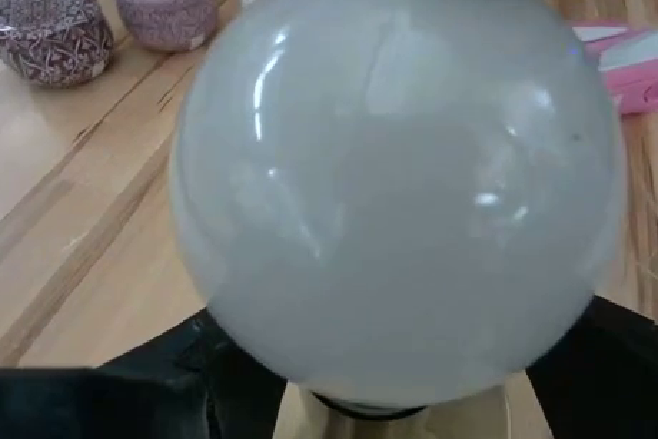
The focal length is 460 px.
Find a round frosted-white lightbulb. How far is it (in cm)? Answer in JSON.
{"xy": [396, 185], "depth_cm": 5.5}
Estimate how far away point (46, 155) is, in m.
0.243
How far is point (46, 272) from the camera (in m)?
0.199
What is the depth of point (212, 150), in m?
0.062
